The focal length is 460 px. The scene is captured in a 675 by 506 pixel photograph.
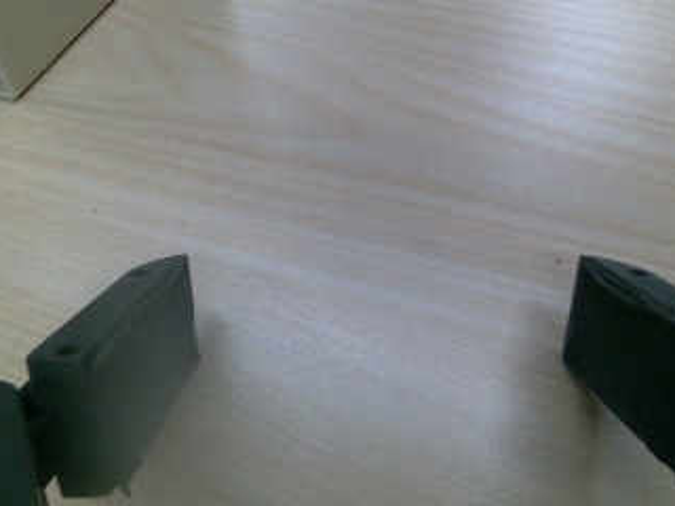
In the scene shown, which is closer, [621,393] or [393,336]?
[621,393]

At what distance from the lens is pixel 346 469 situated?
0.12m

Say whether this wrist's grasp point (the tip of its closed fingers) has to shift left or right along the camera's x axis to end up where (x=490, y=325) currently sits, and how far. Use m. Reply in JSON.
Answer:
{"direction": "right", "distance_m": 0.035}

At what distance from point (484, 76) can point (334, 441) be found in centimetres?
14.9

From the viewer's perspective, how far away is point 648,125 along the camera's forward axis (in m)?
0.17

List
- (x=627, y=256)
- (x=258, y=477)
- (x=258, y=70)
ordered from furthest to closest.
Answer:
1. (x=258, y=70)
2. (x=627, y=256)
3. (x=258, y=477)

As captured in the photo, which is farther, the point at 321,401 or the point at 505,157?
the point at 505,157

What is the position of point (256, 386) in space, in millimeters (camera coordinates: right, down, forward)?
(-22, 37, 126)

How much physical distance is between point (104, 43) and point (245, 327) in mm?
154

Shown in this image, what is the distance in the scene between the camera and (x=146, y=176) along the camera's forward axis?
0.16m

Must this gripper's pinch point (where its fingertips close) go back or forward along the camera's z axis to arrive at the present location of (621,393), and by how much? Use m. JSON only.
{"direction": "back", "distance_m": 0.027}

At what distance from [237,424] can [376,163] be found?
9.7cm

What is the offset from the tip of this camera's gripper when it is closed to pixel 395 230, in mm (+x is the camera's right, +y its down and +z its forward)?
(9, -14, 37)

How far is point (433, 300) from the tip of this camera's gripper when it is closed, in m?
0.03

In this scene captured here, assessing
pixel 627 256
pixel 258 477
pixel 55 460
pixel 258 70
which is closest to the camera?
pixel 55 460

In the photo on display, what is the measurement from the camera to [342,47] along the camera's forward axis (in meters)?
0.20

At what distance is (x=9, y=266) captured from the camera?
0.15 m

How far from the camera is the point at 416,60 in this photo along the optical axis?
19.0 cm

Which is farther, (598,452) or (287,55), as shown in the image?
(287,55)

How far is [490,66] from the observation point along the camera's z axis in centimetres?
18.6

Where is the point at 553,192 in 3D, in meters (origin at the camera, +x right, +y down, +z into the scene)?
(0.074, -0.020, 0.155)

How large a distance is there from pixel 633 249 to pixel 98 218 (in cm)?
17.6

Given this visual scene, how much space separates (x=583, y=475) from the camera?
114 millimetres

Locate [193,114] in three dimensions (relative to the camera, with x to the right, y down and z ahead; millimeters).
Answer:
(-56, -54, 179)

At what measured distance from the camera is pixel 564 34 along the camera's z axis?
194 millimetres

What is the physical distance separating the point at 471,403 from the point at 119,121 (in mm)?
162

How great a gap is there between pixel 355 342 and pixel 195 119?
0.11 meters
